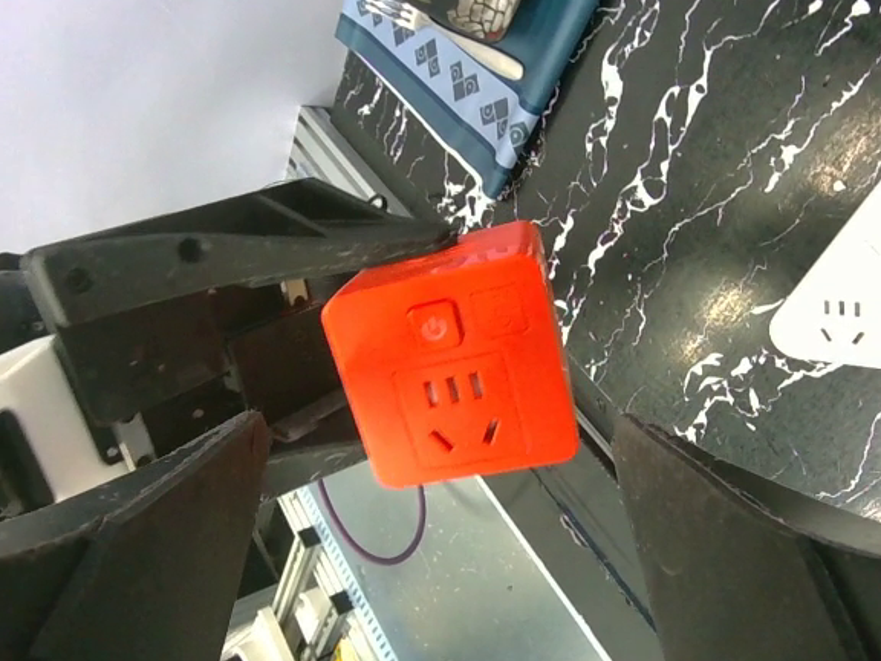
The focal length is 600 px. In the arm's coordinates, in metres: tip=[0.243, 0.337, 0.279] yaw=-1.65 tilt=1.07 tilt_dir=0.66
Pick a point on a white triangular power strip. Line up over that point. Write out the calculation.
White triangular power strip: at (857, 309)
Where the gripper would land: (493, 403)
Offset right in the picture ≈ 0.021 m
Offset up in the picture ≈ 0.011 m
Picture right, in the arm's axes = (cos(yaw), sin(yaw)) = (cos(-1.65), sin(-1.65)) = (-0.079, -0.997)
Picture up, in the arm's axes = (-sin(yaw), cos(yaw)) = (0.997, -0.079)
Move = offset right * picture right + offset up * picture up = 0.021 * (-0.079, -0.997) + 0.011 * (0.997, -0.079) = (0.009, -0.022) m
New position = tip + move = (0.243, 0.337) + (0.009, -0.022) = (0.252, 0.315) m
Distance to move = sqrt(0.009^2 + (-0.022)^2) = 0.024 m
Already lined up (within 0.02 m)? 0.024 >= 0.02, so no
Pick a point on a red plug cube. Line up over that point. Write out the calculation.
Red plug cube: at (445, 343)
Where the gripper would land: (493, 403)
Offset right in the picture ≈ -0.007 m
Offset up in the picture ≈ 0.016 m
Picture right, in the arm's axes = (cos(yaw), sin(yaw)) = (cos(-1.65), sin(-1.65)) = (-0.079, -0.997)
Picture up, in the arm's axes = (-sin(yaw), cos(yaw)) = (0.997, -0.079)
Move = offset right * picture right + offset up * picture up = -0.007 * (-0.079, -0.997) + 0.016 * (0.997, -0.079) = (0.017, 0.006) m
New position = tip + move = (0.243, 0.337) + (0.017, 0.006) = (0.260, 0.343) m
Distance to move = sqrt(0.017^2 + 0.006^2) = 0.018 m
Already lined up (within 0.02 m)? 0.018 < 0.02, so yes
